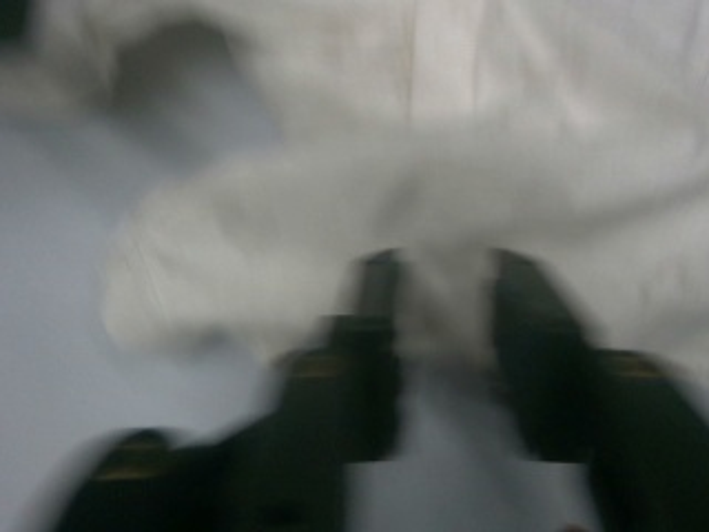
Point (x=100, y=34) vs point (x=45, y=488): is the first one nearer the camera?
nope
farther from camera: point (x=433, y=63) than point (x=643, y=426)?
yep
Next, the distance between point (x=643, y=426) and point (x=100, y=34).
My estimate is 0.185 meters.
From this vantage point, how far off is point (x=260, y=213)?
Point (x=260, y=213) sits about 0.125 meters away.
